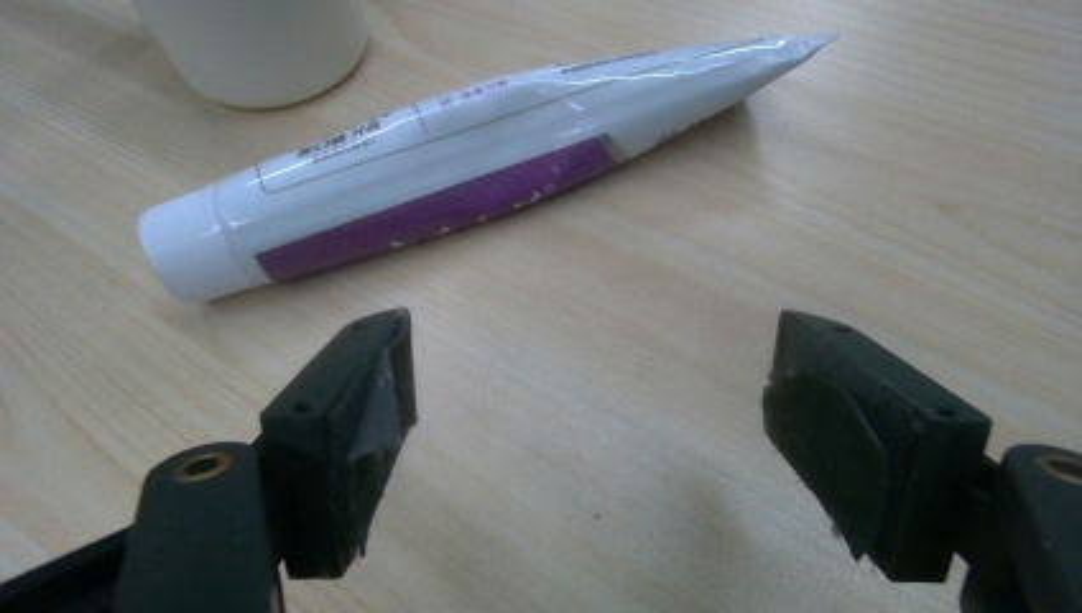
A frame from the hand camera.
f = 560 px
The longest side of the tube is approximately one hundred ninety-seven millimetres.
